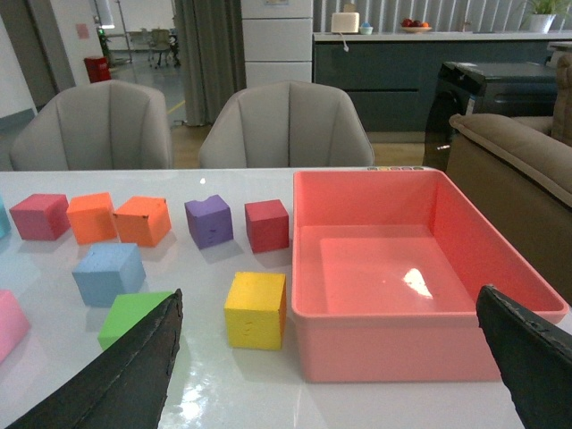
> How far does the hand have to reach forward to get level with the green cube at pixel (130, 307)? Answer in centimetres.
20 centimetres
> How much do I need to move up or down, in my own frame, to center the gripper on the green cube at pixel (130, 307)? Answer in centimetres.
Down 20 centimetres
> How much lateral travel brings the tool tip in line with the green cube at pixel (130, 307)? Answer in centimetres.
Left 18 centimetres
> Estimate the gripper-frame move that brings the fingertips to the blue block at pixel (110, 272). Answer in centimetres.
Left 23 centimetres, down 21 centimetres and forward 27 centimetres
